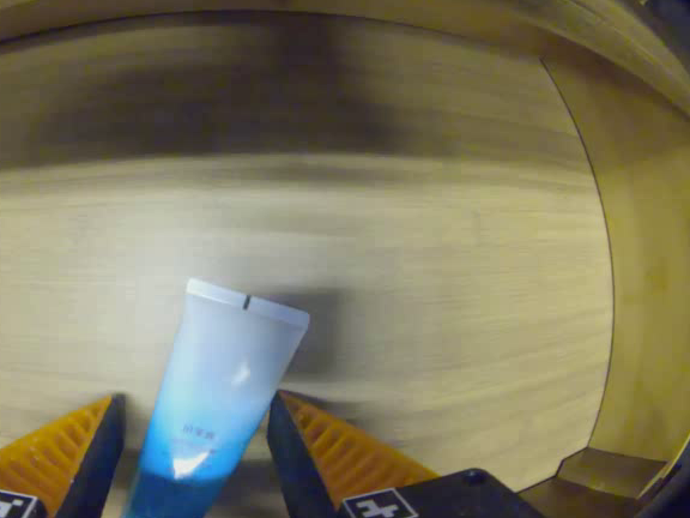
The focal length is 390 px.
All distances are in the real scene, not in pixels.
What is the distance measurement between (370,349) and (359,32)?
0.603ft

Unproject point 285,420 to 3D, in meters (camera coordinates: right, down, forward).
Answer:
(-0.017, 0.064, 0.124)

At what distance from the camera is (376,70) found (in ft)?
0.58

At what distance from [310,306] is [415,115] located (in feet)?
0.38

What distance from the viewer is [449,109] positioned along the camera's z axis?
0.18 m

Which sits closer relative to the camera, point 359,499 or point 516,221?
point 359,499

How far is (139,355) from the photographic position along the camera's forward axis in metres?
0.12

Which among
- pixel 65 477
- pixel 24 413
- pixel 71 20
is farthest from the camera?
pixel 71 20

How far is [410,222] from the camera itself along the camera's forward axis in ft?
0.54

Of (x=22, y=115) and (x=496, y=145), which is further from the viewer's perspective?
(x=496, y=145)

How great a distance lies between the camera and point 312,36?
0.17 metres

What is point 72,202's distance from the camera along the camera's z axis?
0.12 meters

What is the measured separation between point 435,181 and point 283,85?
3.35 inches

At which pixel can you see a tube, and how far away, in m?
(211, 409), 0.108 m

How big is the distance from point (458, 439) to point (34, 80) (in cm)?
29.2

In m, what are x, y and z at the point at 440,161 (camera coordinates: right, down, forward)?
(0.049, -0.051, 0.176)

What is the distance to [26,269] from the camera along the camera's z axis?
0.12 meters

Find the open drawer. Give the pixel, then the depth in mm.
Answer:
[217, 211], 142 mm

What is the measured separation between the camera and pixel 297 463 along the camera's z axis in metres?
0.10
